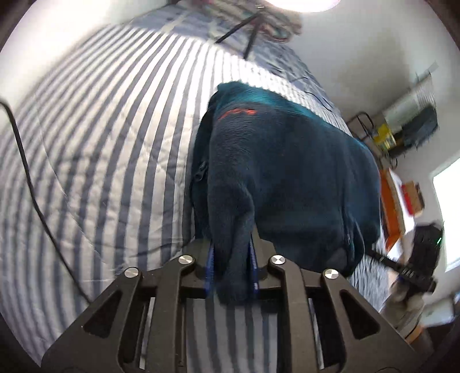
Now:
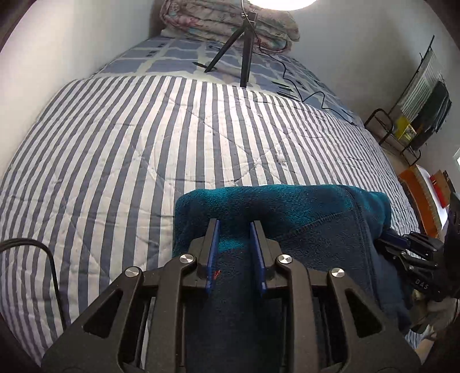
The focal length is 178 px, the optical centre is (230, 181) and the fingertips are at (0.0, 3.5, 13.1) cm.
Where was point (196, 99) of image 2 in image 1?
[209, 59]
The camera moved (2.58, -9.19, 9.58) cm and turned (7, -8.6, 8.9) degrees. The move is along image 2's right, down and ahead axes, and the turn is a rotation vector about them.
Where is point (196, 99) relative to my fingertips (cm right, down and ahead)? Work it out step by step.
Match in image 1: (209, 59)
Lens distortion: too large to triangulate
Estimated depth ≈ 29.3 cm
Right of the camera ≈ -6.1 cm
Down from the camera ≈ -14.9 cm
From the fingertips = (right, down, depth) − fingertips = (-6.1, -14.9, 29.3) − (0.0, 3.5, 13.1) = (-6.1, -18.4, 16.2) cm
Between the fingers? no
